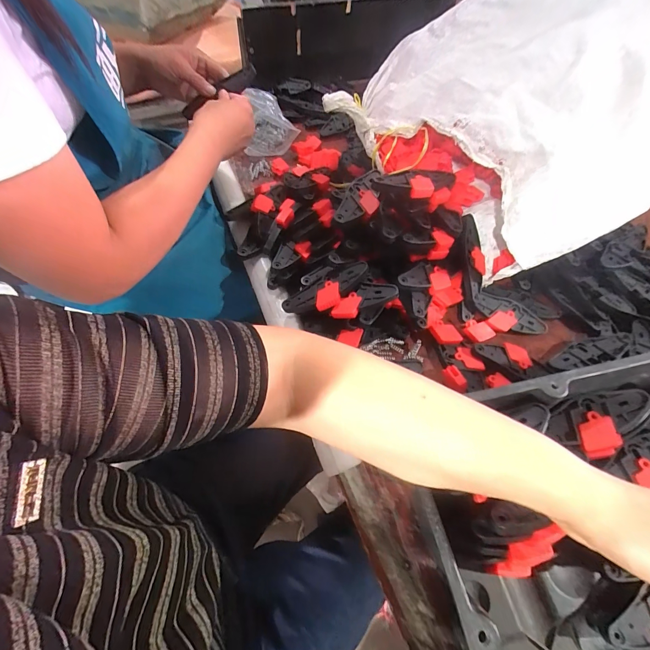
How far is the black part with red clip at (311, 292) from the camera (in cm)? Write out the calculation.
Opposite edges: (287, 312), (367, 264)
Real size ≈ 12.7 cm
Size in the image = sqrt((367 - 287)^2 + (312 - 264)^2) = 93 px
Focal length ≈ 320 px
Distance = focal length * real size / size in the image = 320 * 12.7 / 93 = 43.7 cm
